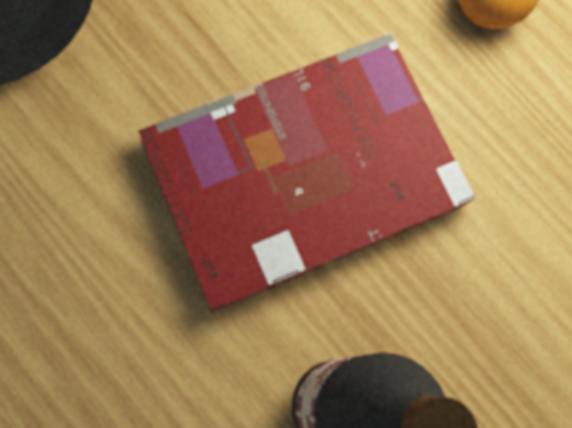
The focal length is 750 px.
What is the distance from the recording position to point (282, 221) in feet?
2.074

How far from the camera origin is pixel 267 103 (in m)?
0.654

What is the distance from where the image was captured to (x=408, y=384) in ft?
1.361

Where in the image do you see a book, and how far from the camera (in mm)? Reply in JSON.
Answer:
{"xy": [302, 170], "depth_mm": 643}

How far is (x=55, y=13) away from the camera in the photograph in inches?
26.53

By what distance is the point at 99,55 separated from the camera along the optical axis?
26.70 inches

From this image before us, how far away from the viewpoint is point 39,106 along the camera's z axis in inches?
26.08

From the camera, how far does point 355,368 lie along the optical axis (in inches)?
17.58

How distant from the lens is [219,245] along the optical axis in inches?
24.53

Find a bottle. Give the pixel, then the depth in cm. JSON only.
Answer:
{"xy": [382, 419], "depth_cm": 39.1}
